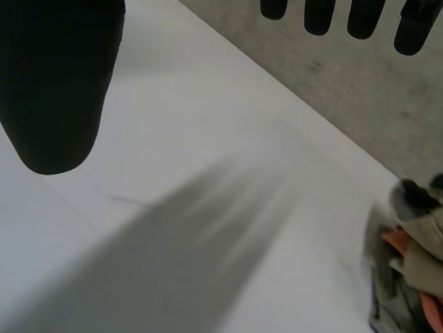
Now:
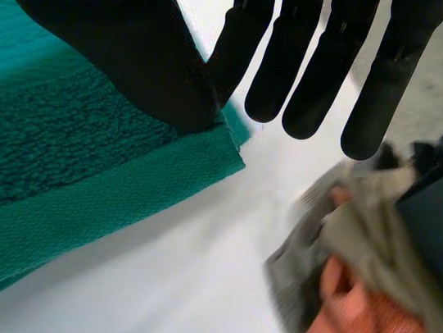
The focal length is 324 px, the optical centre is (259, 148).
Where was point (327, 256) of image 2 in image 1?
[417, 295]
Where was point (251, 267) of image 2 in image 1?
[363, 332]
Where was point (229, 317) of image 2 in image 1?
out of view
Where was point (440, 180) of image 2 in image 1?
out of view
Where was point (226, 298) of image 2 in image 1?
out of view
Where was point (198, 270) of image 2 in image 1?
out of view
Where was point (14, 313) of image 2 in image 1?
out of view
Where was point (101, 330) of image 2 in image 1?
out of view
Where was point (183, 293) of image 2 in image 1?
out of view
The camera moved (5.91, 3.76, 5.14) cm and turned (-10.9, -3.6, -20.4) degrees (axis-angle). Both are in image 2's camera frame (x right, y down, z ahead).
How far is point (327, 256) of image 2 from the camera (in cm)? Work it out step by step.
Match in image 1: (417, 295)
Lens distortion: small
Without the rotation = (417, 295) rotated by (10.9, 3.6, 20.4) degrees = (381, 275)
Shift in x = 381 - 327 = 54 px
Pixels from centre = 381 - 259 = 122 px
Depth = (focal length * move right - pixels from centre * move ahead) / shift = (324 * 5.91 - 122 * 5.14) / 54 = (1914.84 - 627.08) / 54 = 1287.76 / 54 = 23.8 cm
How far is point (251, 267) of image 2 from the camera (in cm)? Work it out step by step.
Match in image 1: (363, 332)
Lens distortion: small
Without the rotation = (363, 332) rotated by (10.9, 3.6, 20.4) degrees = (319, 286)
Shift in x = 319 - 251 = 68 px
Pixels from centre = 319 - 259 = 60 px
Depth = (focal length * move right - pixels from centre * move ahead) / shift = (324 * 5.91 - 60 * 5.14) / 68 = (1914.84 - 308.4) / 68 = 1606.44 / 68 = 23.6 cm
